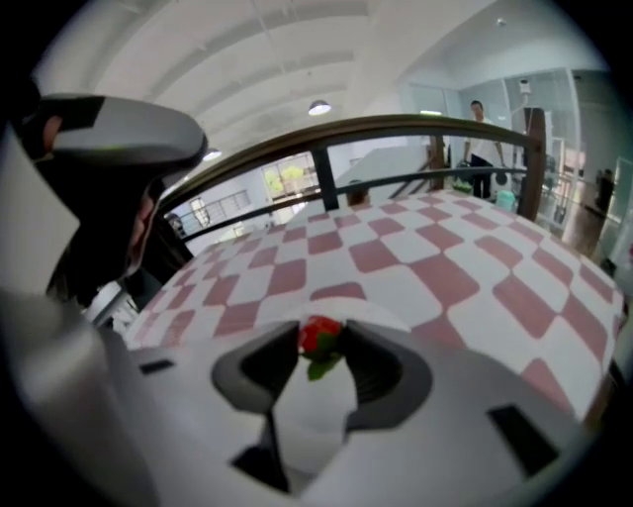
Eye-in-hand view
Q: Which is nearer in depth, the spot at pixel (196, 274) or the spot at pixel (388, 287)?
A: spot at pixel (388, 287)
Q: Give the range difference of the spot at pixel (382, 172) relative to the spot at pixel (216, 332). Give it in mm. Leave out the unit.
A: 1562
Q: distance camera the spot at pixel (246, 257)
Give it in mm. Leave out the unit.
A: 328
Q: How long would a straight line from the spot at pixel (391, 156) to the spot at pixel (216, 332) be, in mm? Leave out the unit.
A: 2243
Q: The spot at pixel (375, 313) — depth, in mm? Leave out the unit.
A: 135
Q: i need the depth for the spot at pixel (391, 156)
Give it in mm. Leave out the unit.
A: 1632
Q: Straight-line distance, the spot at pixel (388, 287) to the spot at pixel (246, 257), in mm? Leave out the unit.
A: 302
